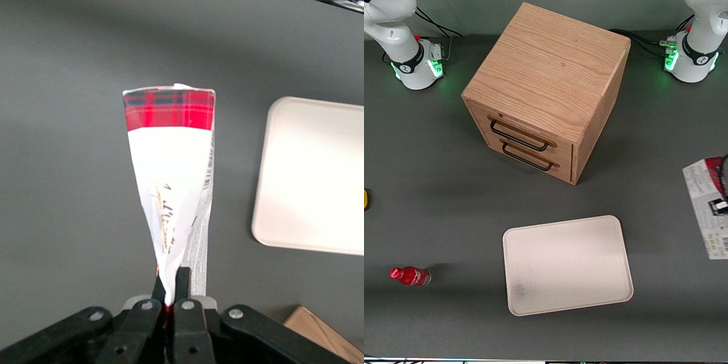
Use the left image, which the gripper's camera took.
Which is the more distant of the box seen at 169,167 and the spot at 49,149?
the spot at 49,149
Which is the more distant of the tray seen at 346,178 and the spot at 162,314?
the tray seen at 346,178
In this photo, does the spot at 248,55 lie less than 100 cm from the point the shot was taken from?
yes
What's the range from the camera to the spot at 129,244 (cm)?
~55.0 cm
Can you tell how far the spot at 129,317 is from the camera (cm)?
~10.9 cm
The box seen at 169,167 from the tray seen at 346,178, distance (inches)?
~19.3 in
